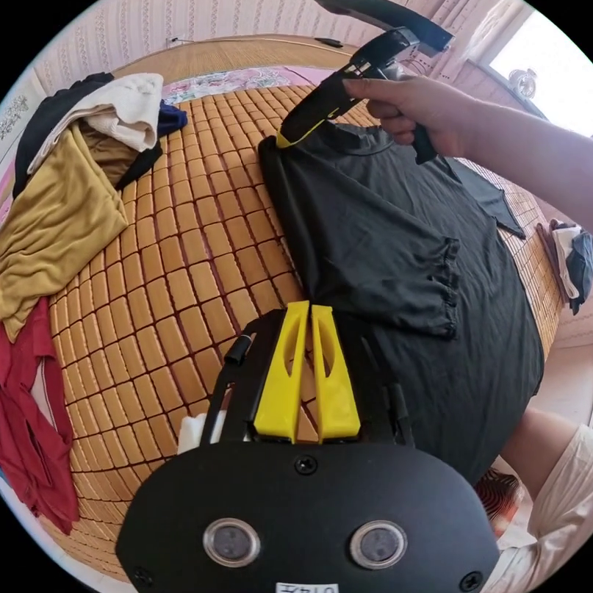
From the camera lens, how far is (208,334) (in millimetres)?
179

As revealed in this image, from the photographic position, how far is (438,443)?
0.17 meters

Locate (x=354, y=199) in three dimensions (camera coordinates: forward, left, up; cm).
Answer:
(24.9, -7.5, 12.9)

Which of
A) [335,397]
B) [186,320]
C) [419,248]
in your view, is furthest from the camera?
[419,248]

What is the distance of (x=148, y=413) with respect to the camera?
0.489ft

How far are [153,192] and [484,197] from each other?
66.4 centimetres

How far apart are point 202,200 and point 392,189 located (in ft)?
0.87

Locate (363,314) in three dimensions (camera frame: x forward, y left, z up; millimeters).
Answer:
(201, -68, -18)

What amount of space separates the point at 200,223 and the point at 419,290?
26.7 cm

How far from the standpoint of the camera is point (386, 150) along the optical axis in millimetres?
294

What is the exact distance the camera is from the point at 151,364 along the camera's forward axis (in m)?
0.16

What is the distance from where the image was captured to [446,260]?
24.5 cm

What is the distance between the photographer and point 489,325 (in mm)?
221

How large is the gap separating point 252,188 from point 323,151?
0.418 feet

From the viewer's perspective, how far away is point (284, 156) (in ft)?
0.80

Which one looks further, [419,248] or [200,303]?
[419,248]

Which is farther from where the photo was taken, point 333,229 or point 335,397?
point 333,229

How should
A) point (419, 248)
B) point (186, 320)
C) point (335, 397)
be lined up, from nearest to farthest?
point (335, 397) → point (186, 320) → point (419, 248)

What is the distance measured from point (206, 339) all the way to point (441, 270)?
0.30 metres

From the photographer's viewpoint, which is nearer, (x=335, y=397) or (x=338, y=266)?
(x=335, y=397)

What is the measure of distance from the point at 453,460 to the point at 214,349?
12.74 inches

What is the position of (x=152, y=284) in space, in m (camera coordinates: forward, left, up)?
(0.180, 0.145, 0.013)

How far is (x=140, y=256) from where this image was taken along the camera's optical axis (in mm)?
184
